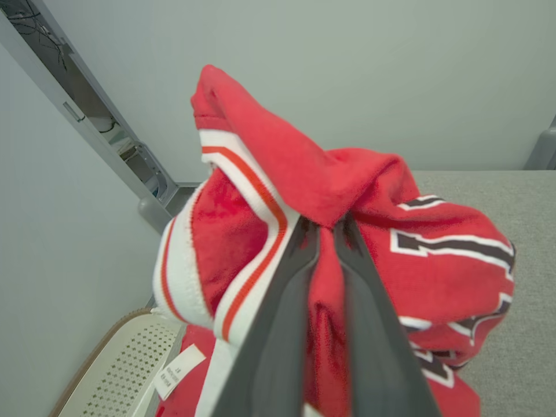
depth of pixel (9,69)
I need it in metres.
0.377 m.
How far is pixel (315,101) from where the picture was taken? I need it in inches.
22.2 in.
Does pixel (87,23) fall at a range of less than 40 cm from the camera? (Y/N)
N.
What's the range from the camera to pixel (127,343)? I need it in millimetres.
579 mm.
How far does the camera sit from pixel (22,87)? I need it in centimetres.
39.4 cm.
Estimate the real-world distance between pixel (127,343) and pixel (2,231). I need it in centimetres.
29.9 cm.
